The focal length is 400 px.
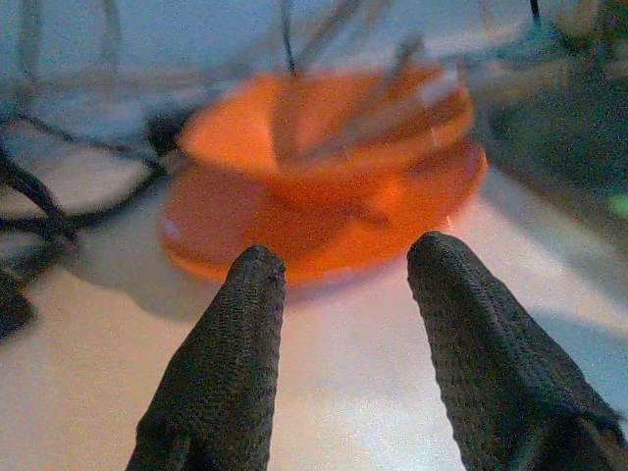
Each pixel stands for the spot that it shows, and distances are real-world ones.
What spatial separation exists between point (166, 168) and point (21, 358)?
20.5 centimetres

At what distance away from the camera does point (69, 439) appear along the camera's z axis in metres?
0.170

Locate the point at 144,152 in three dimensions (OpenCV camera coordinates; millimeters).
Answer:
(-172, -86, 396)

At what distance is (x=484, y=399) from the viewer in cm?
6.5

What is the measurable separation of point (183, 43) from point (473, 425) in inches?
16.67

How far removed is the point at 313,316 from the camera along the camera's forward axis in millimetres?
207

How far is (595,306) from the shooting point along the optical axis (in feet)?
0.622

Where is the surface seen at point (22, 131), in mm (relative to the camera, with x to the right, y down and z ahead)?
(-293, -106, 392)

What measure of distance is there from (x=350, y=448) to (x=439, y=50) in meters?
0.452

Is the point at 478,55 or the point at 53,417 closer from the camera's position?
the point at 53,417

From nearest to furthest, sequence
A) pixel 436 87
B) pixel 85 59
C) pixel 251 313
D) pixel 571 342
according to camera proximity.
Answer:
pixel 251 313 → pixel 571 342 → pixel 436 87 → pixel 85 59

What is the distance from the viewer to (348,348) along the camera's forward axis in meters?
0.189

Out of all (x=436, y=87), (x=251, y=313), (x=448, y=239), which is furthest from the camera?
(x=436, y=87)

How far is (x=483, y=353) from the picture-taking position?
0.065 metres

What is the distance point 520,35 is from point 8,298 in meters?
0.553

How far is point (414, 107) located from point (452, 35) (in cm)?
24.9

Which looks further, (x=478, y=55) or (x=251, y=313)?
(x=478, y=55)

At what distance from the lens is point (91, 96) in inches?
15.61

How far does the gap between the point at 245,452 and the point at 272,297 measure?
1.21 inches

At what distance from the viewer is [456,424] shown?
0.074 m

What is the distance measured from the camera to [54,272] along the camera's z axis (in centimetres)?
26.3

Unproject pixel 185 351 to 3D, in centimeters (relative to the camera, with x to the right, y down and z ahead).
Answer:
(-2.2, 1.9, 6.6)

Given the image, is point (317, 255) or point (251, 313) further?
point (317, 255)
